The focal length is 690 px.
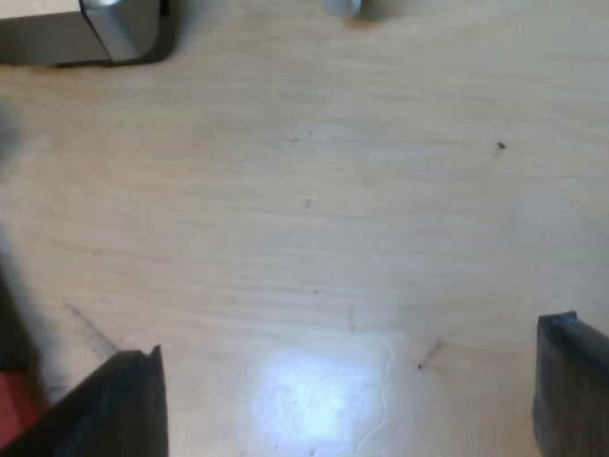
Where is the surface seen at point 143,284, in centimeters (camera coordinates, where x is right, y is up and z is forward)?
(-8.1, -2.8, 35.1)

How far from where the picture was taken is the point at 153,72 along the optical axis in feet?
1.221

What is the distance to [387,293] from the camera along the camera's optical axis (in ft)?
1.064

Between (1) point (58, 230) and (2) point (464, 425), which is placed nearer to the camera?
(2) point (464, 425)

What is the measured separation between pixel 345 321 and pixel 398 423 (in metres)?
0.052

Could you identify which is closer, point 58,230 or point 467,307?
point 467,307

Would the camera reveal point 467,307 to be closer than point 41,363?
Yes

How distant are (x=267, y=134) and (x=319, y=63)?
0.149 ft

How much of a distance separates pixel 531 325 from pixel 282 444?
127 mm

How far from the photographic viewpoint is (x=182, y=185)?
35.7cm

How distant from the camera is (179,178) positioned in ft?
1.174

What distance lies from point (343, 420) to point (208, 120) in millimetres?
166

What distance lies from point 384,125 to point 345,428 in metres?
0.146

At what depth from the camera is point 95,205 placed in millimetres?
365

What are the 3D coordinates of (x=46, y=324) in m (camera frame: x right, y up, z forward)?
(-0.131, -0.049, 0.358)

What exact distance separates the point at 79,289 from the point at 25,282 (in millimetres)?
31

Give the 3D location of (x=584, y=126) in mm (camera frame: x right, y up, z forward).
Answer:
(131, 47, 320)

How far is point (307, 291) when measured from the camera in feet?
1.093

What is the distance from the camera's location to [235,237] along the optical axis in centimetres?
34.6

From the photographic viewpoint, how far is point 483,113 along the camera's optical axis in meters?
0.331

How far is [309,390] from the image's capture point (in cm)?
32.4
